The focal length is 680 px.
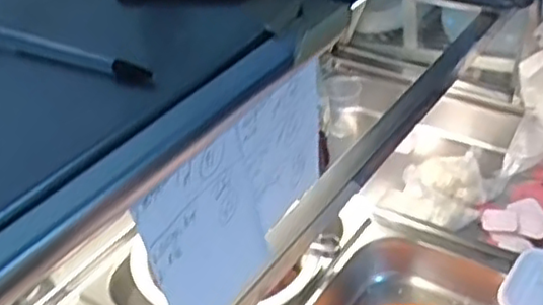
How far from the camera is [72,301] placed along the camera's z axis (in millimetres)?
861

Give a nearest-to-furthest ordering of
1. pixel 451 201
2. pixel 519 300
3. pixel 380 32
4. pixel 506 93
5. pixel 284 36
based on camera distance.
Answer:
1. pixel 284 36
2. pixel 519 300
3. pixel 451 201
4. pixel 506 93
5. pixel 380 32

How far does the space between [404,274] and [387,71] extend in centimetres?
46.4

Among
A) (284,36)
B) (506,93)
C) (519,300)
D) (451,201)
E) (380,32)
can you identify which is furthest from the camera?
(380,32)

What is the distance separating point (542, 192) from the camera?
102.8 centimetres

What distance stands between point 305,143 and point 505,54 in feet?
2.541

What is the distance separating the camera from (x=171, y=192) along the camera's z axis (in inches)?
13.81

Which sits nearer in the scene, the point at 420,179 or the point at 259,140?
the point at 259,140

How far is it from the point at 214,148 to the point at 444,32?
91.5 centimetres

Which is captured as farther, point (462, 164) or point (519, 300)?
point (462, 164)

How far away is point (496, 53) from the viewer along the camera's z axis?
1.139 m

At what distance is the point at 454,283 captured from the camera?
886mm

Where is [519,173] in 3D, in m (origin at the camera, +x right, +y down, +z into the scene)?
(0.394, 0.034, 1.074)

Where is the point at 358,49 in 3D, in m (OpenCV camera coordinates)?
(0.160, -0.191, 1.262)

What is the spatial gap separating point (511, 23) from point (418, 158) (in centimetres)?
29.5

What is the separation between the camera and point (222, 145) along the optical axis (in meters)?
0.377

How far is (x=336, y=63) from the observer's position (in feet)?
4.186

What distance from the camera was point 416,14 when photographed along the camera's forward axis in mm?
1179

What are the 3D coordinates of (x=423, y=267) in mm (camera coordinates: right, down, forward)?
(203, 153, 898)

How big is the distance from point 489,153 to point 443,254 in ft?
0.952

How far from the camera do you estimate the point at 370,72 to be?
1.258 meters

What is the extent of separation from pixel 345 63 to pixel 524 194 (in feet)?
1.354
